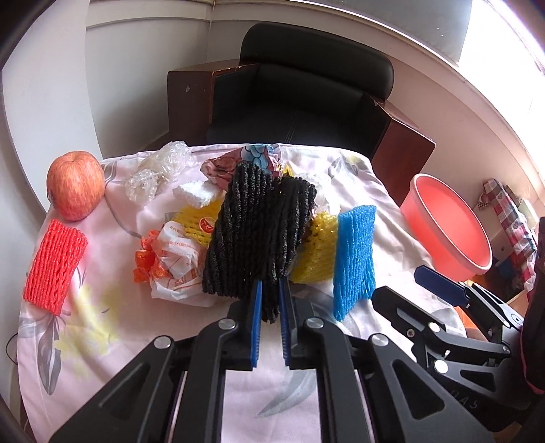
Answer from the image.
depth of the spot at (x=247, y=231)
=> 0.138 m
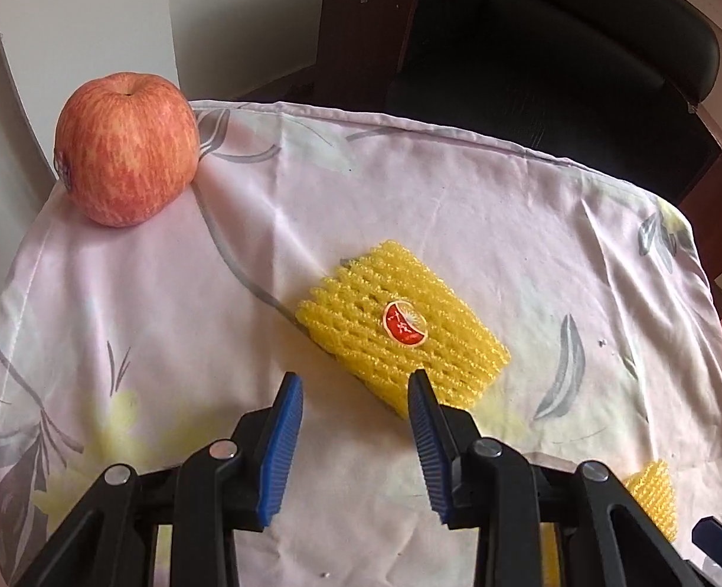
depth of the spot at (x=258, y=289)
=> 0.158 m
